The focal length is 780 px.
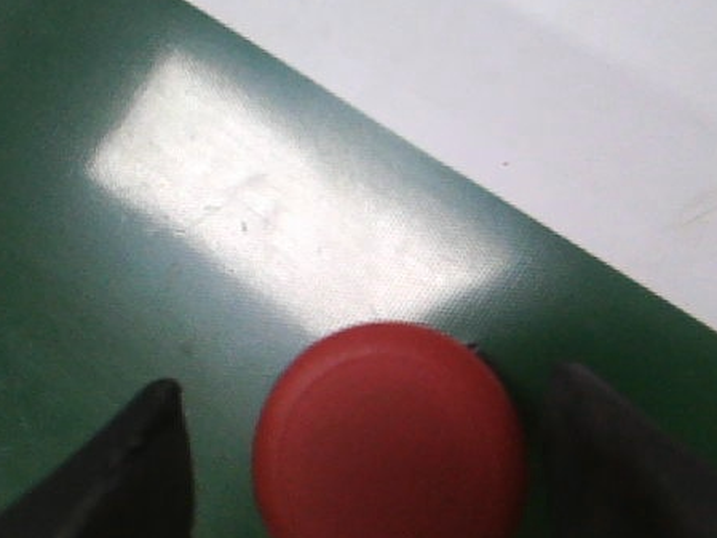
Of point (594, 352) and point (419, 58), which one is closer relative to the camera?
point (594, 352)

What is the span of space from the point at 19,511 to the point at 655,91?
234mm

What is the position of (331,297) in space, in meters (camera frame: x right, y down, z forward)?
(-0.006, 0.007, 0.187)

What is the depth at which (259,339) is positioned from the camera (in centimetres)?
18.8

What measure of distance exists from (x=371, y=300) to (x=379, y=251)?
12mm

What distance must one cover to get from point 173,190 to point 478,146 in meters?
0.110

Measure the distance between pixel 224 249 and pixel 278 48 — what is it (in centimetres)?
10.7

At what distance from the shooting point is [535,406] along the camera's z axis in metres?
0.179

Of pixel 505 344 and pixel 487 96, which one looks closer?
pixel 505 344

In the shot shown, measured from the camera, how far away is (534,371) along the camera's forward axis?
18.0cm

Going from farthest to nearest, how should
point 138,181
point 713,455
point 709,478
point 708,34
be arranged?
point 708,34 > point 138,181 > point 713,455 > point 709,478

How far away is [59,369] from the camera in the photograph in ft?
0.627

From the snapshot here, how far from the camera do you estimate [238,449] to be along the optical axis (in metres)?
0.185

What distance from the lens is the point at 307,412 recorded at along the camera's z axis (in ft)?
0.396

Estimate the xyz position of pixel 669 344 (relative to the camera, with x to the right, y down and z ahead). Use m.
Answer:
(0.069, 0.017, 0.177)

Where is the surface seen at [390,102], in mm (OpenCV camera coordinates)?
(11, -56, 264)

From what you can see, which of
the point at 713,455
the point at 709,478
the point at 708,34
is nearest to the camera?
the point at 709,478

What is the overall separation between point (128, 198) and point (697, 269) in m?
0.172

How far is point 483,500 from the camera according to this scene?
12.0cm

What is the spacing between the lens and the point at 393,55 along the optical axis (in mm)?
266

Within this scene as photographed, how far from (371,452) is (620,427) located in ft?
0.132

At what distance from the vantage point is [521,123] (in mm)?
259

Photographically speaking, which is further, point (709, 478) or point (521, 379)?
point (521, 379)
